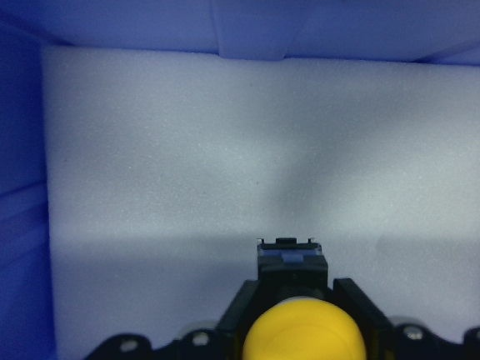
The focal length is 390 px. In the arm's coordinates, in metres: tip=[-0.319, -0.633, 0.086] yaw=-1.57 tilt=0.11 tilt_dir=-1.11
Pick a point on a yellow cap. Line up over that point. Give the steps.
Yellow cap: at (301, 328)
Going straight down, the gripper lands at: (276, 247)
Offset right in the picture ≈ -0.005 m, after correcting for the viewing angle (in raw pixels, the point is right of the landing spot)
Offset up in the picture ≈ 0.011 m, after correcting for the viewing angle (in raw pixels, the point is below the landing spot)
Picture right, in the arm's axes = (cos(yaw), sin(yaw)) = (cos(-1.57), sin(-1.57)) = (0.001, -1.000)
Picture up, in the arm's axes = (-sin(yaw), cos(yaw)) = (1.000, 0.001)
Move = offset right × picture right + offset up × picture up = -0.005 × (0.001, -1.000) + 0.011 × (1.000, 0.001) = (0.011, 0.005) m
New position = tip + move = (-0.319, -0.633) + (0.011, 0.005) = (-0.308, -0.628) m
Distance to move = √(0.011² + 0.005²) = 0.012 m
Lined up before the move (within 0.02 m)? 0.012 < 0.02, so yes
